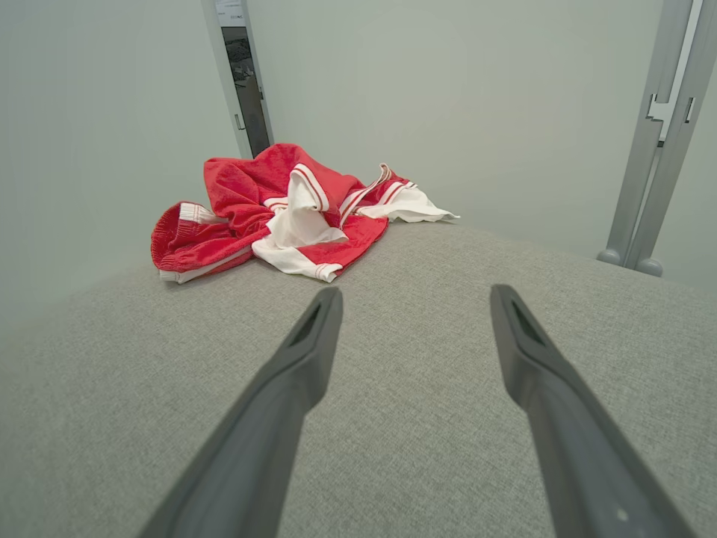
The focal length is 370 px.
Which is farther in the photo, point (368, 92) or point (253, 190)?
point (368, 92)

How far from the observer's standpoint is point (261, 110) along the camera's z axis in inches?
46.27

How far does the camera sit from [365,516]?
181mm

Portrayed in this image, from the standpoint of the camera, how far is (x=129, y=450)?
0.816ft

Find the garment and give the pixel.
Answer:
(282, 205)

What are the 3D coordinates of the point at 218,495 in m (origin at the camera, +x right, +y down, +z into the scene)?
(-0.021, 0.034, 0.056)

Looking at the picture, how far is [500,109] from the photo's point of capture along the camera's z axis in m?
0.67

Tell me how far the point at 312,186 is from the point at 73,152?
2.049 ft

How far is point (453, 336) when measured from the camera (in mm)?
277

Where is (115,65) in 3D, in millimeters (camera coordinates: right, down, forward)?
(-465, -391, 742)

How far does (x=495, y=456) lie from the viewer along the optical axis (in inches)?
7.53

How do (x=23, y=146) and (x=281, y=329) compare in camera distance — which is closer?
(x=281, y=329)

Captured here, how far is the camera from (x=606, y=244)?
62.7 centimetres

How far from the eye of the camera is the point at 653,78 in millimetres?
486

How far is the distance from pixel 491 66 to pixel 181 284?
62.7 cm

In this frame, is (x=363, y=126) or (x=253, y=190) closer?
(x=253, y=190)

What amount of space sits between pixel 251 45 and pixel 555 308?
3.801 feet

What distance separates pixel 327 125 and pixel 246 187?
0.65 m
